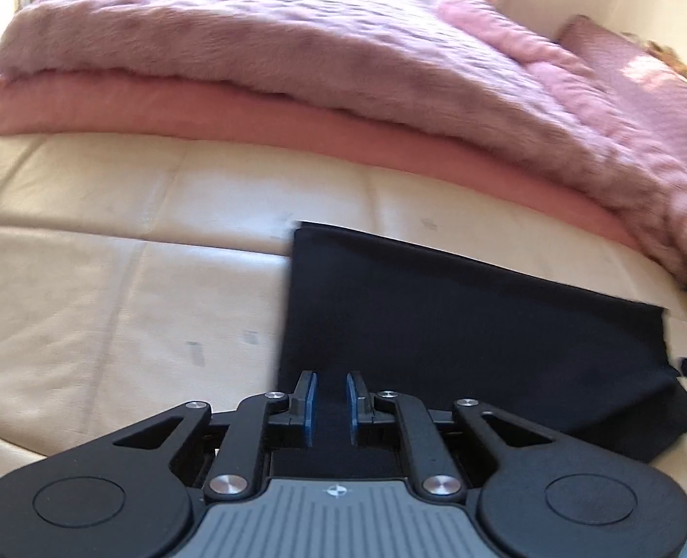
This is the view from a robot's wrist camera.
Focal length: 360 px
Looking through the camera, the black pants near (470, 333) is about 269mm away.
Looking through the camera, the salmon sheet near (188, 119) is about 361mm away.
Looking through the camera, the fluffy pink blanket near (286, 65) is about 382mm away.
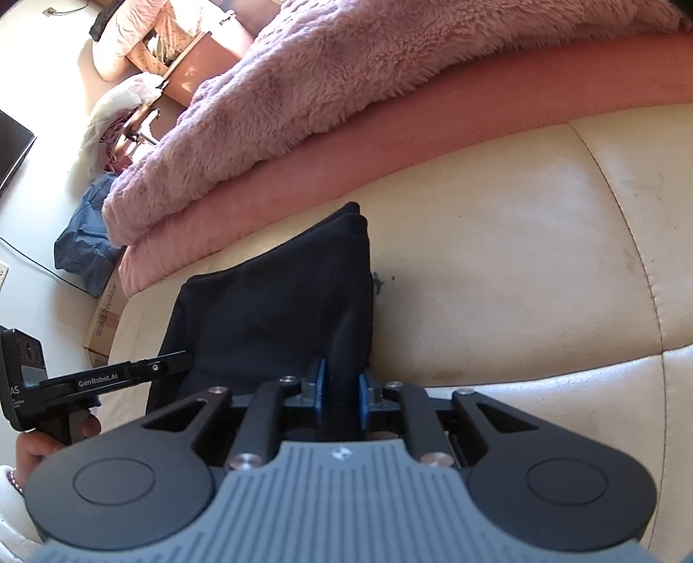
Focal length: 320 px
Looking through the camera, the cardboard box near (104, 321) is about 995mm away.
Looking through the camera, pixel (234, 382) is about 196mm away.
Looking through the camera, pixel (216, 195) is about 358mm away.
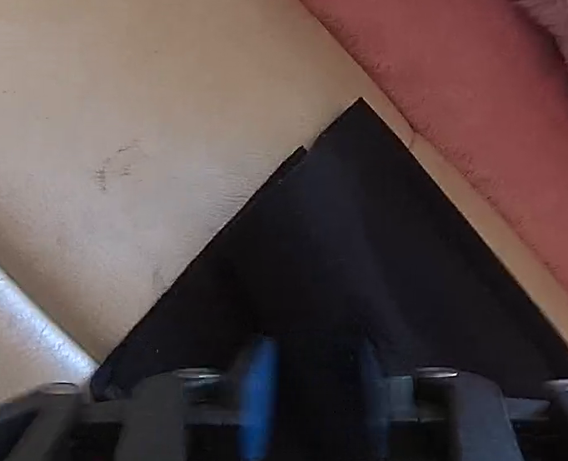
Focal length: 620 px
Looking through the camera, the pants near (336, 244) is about 189mm away.
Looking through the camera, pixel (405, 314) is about 190mm away.
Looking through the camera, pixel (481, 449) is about 77mm away.
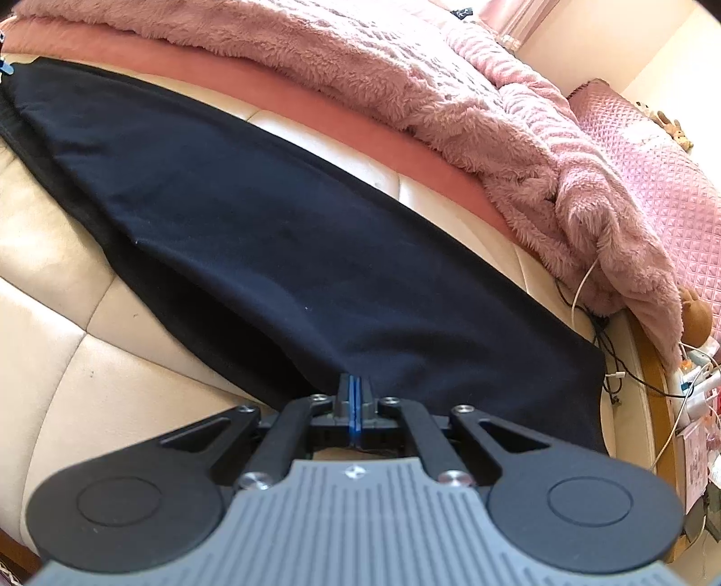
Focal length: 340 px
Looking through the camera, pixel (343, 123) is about 394mm away.
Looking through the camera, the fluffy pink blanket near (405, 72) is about 389mm away.
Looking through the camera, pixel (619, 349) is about 450mm away.
